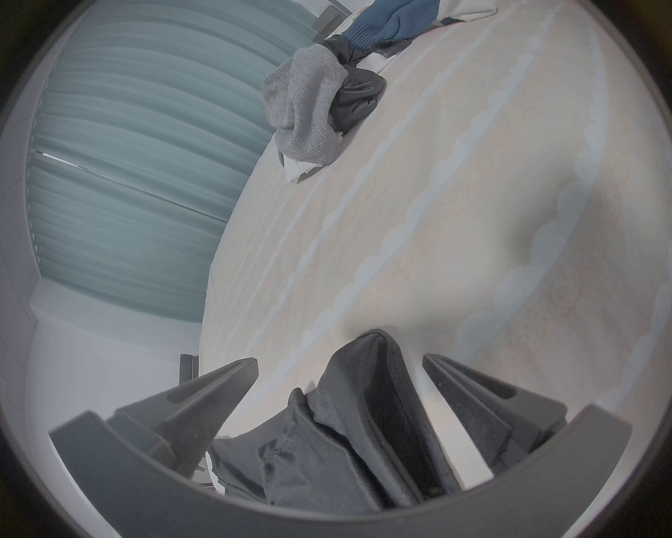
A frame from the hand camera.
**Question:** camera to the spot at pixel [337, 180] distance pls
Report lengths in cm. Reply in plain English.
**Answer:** Seen from the camera, the spot at pixel [337, 180] lies at a depth of 19.3 cm.

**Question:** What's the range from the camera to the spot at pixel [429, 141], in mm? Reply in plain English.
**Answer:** The distance between the lens and the spot at pixel [429, 141] is 114 mm.

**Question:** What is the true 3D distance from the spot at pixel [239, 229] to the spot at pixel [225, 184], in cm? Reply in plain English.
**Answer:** Going straight from the spot at pixel [239, 229] to the spot at pixel [225, 184] covers 92.6 cm.

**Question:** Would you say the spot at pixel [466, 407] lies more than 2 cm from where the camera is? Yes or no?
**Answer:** Yes.

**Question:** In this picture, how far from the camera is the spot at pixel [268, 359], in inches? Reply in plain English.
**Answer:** Measured from the camera, the spot at pixel [268, 359] is 8.2 in away.

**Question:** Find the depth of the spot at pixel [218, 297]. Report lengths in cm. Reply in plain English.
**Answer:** The range from the camera to the spot at pixel [218, 297] is 59.2 cm.

